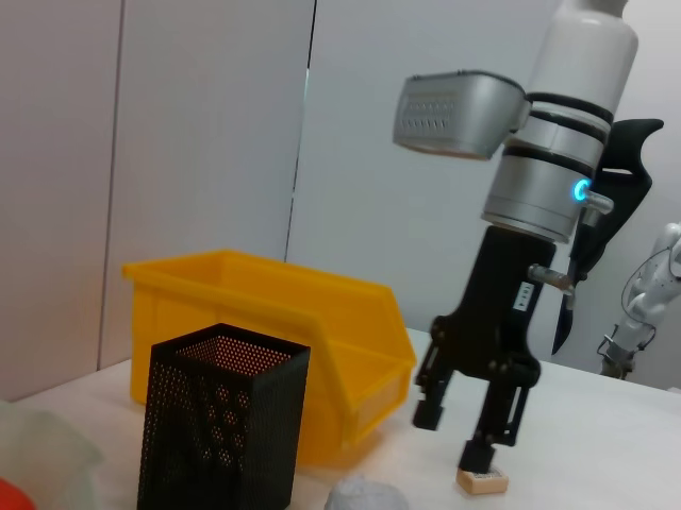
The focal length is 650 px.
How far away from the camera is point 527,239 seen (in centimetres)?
39.5

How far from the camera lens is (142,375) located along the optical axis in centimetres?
54.5

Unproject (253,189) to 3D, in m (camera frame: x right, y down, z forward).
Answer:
(-0.103, -0.089, 0.838)

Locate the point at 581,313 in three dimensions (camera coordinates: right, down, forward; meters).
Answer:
(0.936, 0.212, 2.465)

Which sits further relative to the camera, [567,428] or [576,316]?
[576,316]

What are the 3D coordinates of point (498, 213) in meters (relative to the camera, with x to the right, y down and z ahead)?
(0.101, -0.028, 0.397)

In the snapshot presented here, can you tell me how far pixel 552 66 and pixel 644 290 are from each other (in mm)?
1698

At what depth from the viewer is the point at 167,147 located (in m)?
0.651

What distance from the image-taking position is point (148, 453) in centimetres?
39.0

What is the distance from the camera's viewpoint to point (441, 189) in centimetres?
90.3

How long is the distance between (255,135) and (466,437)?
448 mm

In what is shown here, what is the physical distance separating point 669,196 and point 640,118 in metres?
0.297

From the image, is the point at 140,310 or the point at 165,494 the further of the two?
the point at 140,310

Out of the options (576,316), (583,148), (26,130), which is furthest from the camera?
(576,316)

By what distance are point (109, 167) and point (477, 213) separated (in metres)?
0.509

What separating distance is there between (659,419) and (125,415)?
532 mm

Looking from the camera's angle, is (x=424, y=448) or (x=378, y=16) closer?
(x=424, y=448)

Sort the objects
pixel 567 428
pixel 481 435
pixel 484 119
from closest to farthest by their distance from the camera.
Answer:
pixel 484 119 < pixel 481 435 < pixel 567 428

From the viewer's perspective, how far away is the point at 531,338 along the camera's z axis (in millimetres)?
915

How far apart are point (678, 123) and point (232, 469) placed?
2.387 meters

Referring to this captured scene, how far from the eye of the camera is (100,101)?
1.813ft

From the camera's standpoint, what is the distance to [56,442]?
38.3cm

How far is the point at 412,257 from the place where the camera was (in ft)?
3.043
